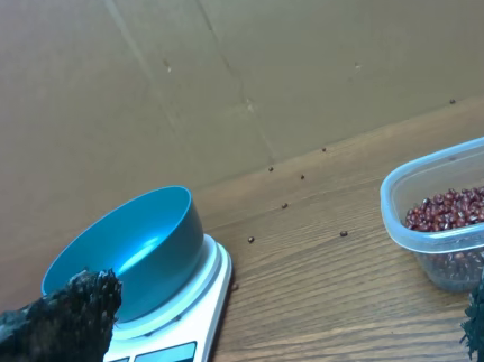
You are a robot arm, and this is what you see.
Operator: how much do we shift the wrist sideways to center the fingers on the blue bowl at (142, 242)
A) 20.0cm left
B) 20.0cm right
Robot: A)
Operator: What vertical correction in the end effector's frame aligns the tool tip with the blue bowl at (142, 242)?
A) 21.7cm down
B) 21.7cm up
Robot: A)
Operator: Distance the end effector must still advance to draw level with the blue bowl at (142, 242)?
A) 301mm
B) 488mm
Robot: A)
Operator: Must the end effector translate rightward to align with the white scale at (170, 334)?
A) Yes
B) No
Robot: B)
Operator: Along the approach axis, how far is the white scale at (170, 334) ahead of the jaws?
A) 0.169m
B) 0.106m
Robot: A)
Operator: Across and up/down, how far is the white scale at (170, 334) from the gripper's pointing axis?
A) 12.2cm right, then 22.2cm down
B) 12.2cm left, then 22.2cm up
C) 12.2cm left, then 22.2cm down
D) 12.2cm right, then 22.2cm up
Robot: C)
